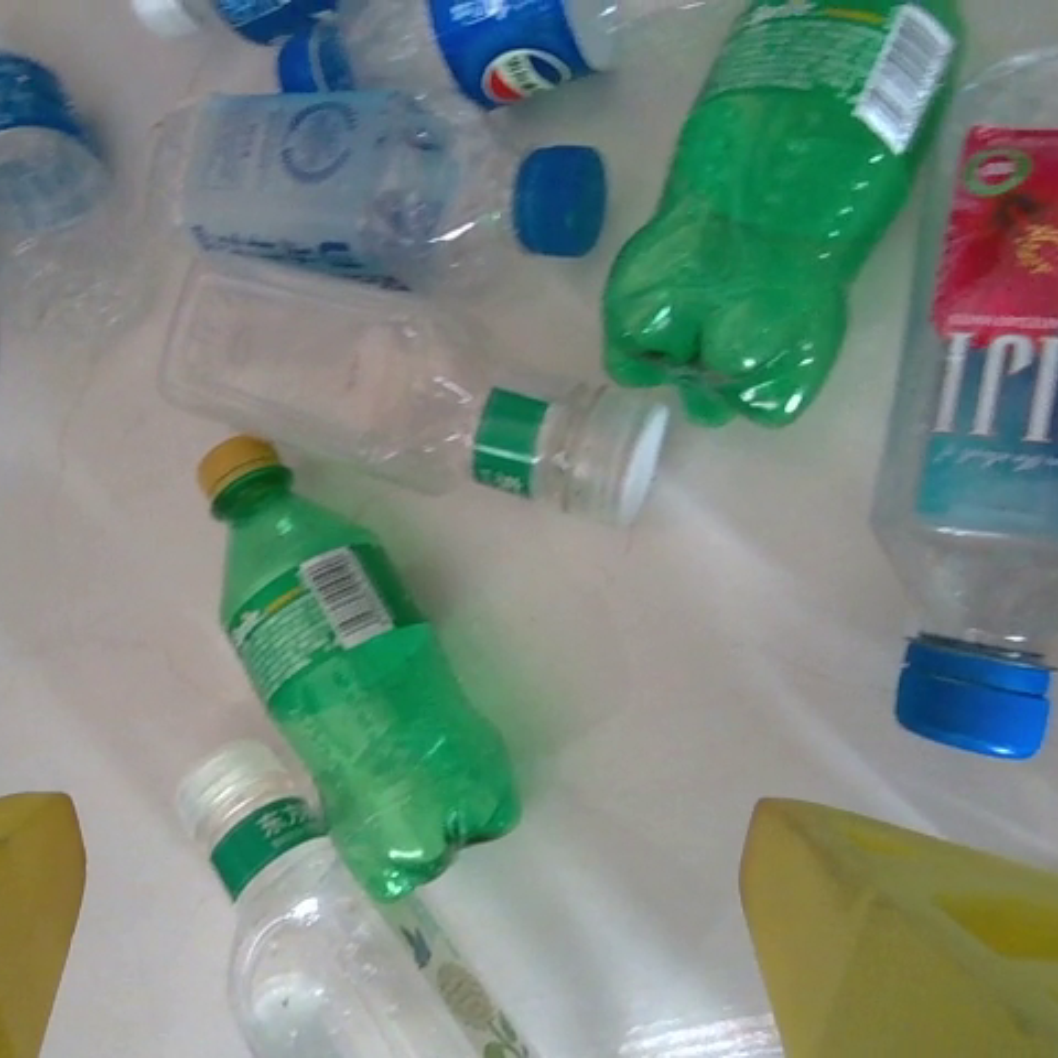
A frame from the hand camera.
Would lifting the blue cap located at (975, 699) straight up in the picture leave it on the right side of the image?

yes

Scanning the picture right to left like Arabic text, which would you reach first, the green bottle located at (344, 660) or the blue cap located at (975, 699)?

the blue cap

